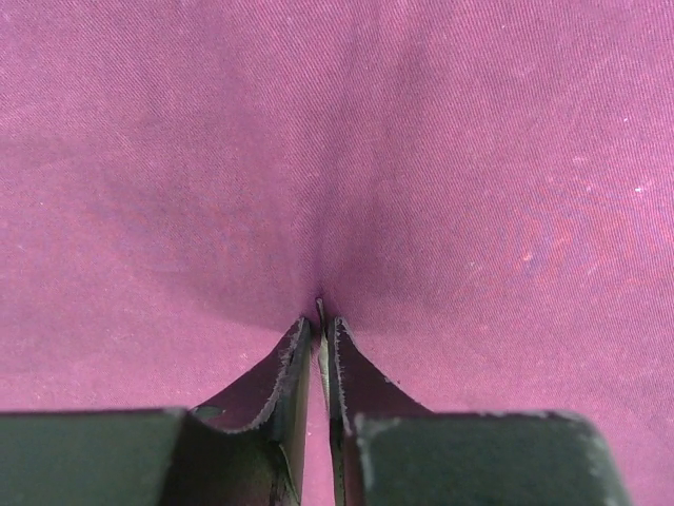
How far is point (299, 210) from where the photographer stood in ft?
0.423

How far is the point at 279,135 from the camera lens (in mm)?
118

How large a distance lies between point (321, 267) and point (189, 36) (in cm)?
7.7

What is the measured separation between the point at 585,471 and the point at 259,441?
0.096 feet

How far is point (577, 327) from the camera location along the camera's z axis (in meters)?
0.149

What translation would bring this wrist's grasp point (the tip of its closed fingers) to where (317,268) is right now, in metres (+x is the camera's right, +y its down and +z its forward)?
(-0.001, -0.020, -0.009)

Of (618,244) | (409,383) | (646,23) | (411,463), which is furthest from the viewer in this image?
(409,383)

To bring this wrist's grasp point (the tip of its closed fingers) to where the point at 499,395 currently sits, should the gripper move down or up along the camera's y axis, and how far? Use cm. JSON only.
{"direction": "down", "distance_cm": 3.2}

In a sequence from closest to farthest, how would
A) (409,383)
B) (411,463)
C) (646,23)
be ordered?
(411,463) < (646,23) < (409,383)

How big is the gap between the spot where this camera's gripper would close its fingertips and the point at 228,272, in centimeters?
3.8

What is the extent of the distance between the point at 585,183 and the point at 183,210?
124 mm

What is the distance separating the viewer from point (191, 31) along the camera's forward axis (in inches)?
4.13

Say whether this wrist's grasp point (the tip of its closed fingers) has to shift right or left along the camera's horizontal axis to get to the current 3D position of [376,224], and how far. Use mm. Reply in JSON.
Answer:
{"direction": "right", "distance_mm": 18}

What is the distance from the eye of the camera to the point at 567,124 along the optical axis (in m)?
0.115

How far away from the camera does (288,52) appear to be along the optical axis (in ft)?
0.351

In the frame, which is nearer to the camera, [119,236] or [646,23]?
[646,23]

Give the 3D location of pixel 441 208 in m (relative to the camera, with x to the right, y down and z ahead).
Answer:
(0.031, -0.015, 0.128)

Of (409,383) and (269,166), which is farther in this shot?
(409,383)

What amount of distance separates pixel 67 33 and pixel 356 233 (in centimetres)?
9.5

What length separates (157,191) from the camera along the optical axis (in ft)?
0.415

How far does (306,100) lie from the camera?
113 millimetres

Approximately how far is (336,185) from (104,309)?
98 millimetres

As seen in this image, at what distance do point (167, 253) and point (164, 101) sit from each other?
49 mm

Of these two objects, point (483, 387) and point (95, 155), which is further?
point (483, 387)

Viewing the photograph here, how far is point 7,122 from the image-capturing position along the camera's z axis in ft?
0.384

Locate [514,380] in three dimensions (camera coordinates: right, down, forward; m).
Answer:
(0.068, 0.049, 0.162)

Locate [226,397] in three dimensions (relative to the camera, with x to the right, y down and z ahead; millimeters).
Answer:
(-23, 28, 81)
